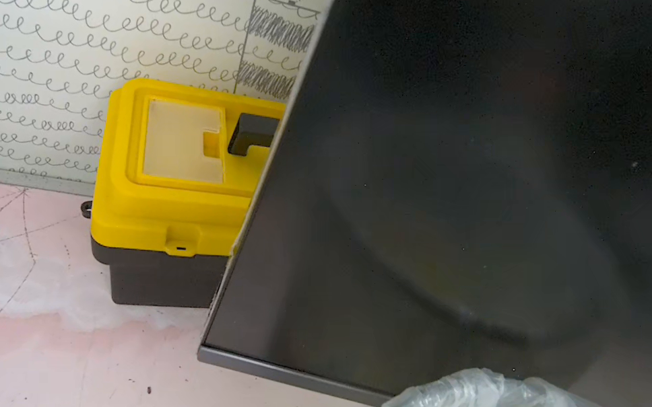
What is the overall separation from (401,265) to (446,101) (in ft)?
0.27

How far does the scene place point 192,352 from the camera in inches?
18.43

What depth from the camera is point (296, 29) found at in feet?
1.57

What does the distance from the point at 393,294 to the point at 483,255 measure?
4.7 cm

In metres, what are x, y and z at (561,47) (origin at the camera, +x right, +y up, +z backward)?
(0.071, 0.044, -0.153)

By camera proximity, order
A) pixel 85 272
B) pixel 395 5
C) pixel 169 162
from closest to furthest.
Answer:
pixel 395 5
pixel 169 162
pixel 85 272

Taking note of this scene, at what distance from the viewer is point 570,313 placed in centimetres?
23.9

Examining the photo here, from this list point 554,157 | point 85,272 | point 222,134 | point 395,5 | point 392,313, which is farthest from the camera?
point 85,272

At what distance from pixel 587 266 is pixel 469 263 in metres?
0.05

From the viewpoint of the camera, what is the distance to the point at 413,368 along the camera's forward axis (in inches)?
11.00

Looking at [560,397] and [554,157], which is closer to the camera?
[554,157]

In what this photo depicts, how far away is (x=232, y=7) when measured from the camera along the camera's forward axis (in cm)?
45.3

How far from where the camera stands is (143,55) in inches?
18.58

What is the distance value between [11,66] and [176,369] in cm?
34.5

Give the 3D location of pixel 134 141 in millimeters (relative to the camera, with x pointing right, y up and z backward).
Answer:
(-170, 50, -390)

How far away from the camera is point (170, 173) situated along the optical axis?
1.249ft

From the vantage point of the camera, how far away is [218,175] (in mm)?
399

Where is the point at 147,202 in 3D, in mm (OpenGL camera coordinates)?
(-146, 1, -357)

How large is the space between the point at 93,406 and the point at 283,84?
372 millimetres

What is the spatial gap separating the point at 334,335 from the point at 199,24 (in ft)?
1.11

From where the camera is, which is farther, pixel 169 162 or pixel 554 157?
pixel 169 162

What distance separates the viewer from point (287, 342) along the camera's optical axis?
0.26m
